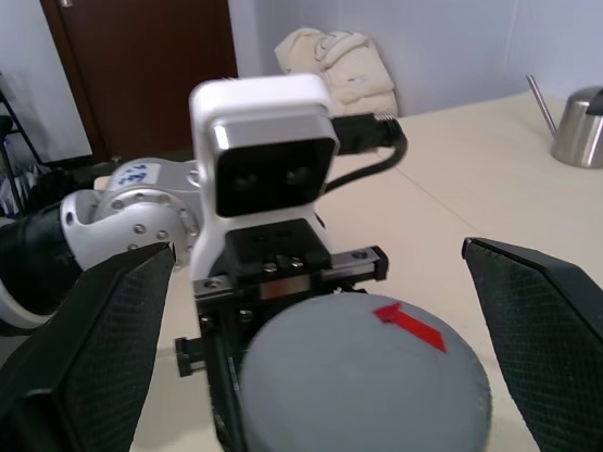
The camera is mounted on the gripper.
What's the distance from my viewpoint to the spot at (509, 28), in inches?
30.8 in
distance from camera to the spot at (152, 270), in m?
0.087 m
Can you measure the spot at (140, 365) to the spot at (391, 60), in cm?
116.9 cm
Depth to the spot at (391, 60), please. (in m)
1.119 m
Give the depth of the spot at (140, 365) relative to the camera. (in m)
0.078 m
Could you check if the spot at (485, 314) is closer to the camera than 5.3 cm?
no
